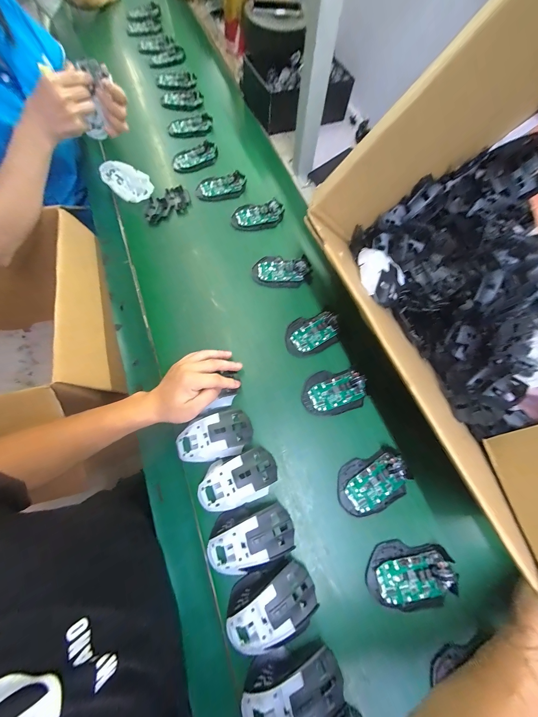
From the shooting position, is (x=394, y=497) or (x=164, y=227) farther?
(x=164, y=227)

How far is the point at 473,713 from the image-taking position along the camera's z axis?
0.220 m

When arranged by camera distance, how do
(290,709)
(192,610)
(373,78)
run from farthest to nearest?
1. (373,78)
2. (192,610)
3. (290,709)

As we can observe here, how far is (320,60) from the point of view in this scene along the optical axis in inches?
16.57

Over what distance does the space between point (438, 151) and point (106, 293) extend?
58.6 cm

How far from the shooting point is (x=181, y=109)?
2.263 ft

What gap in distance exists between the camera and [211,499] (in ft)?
1.165

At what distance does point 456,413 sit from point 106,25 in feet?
5.010

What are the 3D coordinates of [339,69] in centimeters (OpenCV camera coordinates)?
(16.7, -68.4, 60.2)

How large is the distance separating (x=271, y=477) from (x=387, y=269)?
0.341 meters

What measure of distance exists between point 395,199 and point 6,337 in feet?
3.424

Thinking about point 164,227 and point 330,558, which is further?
point 164,227

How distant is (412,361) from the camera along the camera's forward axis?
36.7cm

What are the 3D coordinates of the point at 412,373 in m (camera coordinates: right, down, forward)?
(0.196, 0.021, 0.348)

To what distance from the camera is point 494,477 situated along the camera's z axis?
319mm

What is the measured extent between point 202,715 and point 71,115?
2.745ft

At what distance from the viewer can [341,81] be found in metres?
0.619

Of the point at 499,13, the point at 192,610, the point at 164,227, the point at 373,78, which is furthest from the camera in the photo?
the point at 373,78

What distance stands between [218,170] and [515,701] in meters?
0.919

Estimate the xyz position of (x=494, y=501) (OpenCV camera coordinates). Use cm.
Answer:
(25.7, 16.3, 28.9)

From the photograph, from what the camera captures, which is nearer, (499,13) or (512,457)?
(499,13)

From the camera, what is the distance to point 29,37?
1.693 ft

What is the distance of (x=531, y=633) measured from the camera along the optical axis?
26.8 centimetres
